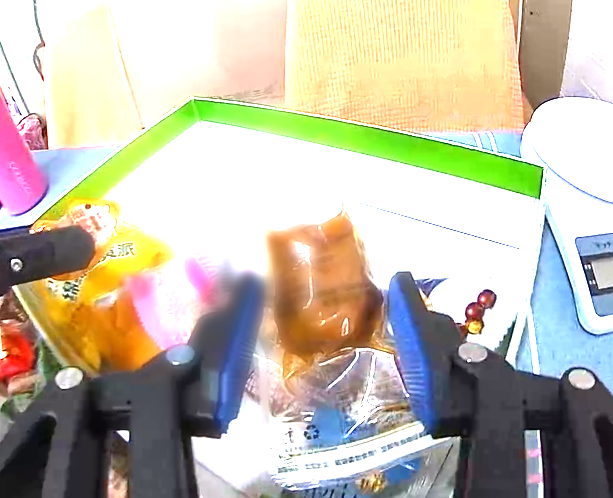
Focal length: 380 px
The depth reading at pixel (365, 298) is 11.4 centimeters.
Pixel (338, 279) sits 11.1 centimeters from the camera.
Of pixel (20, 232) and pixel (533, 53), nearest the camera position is pixel (20, 232).
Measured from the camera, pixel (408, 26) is 46.6 centimeters away.
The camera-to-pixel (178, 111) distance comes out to 28.6 centimeters.
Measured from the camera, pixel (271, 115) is 25.9 centimeters away.
